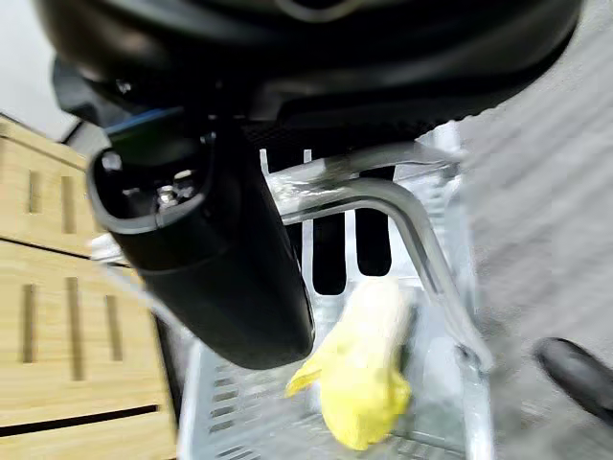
(1) What's the range from the camera to the surface at 25,203?
Solution: 31.1 inches
(2) What is the true 3D distance from the surface at 389,207 to the surface at 589,340?
Solution: 22.8 inches
(3) Is the camera more than 42 inches away from the surface at 491,297?
Solution: no
(4) How far is the surface at 389,207 from me, looking through this camera?
Solution: 3.8 inches
(5) Which is nearest the camera out of the surface at 64,342 and the surface at 589,340?
Solution: the surface at 589,340
(6) Can you tell how far the surface at 492,263 is from the camera?
Solution: 21.8 inches
